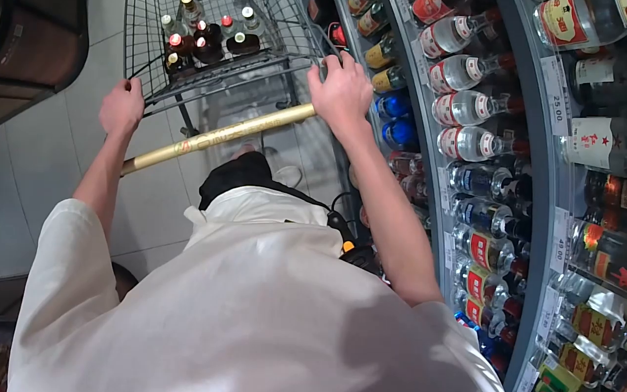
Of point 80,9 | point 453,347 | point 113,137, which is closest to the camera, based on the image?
point 453,347

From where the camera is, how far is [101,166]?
1.248ft

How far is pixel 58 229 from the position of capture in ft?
0.662

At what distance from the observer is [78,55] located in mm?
1067

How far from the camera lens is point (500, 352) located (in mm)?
630

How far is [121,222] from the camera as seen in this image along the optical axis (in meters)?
1.335

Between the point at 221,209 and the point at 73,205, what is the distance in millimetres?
295

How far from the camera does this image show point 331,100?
0.487 m

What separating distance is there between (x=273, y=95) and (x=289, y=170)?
0.367 meters

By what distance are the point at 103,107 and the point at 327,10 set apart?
3.036 feet

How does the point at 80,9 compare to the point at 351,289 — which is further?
the point at 80,9

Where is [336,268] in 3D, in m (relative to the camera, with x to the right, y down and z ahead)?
(0.030, 0.093, 0.382)

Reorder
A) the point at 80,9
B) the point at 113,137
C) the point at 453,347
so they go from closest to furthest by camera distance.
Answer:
the point at 453,347 → the point at 113,137 → the point at 80,9

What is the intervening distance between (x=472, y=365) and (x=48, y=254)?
1.393 feet

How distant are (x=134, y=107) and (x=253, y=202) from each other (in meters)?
0.294

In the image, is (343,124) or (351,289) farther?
(343,124)

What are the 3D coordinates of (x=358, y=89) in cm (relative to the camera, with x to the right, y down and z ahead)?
(8.0, -17.9, 49.0)

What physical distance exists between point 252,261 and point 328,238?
15.5 cm

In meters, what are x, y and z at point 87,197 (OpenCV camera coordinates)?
(-0.307, 0.004, 0.330)

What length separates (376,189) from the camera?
0.458m

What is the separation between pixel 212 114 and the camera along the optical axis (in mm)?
1327

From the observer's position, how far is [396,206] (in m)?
0.443
